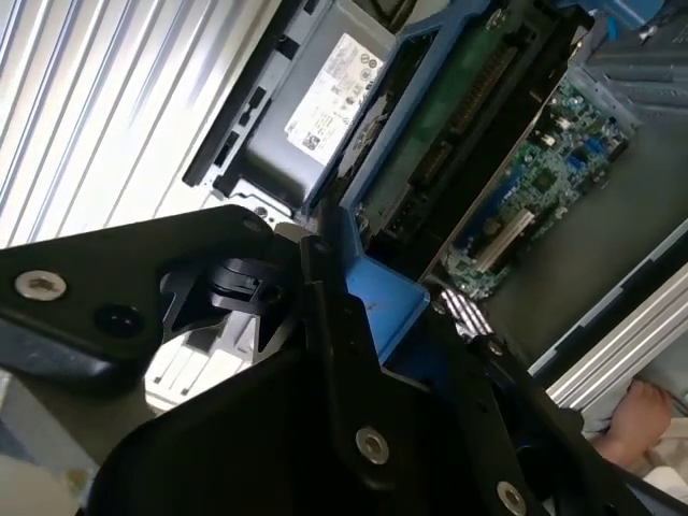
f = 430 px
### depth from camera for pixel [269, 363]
8.0 centimeters

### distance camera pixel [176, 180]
45.4 centimeters

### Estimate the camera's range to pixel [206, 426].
6.3 centimeters

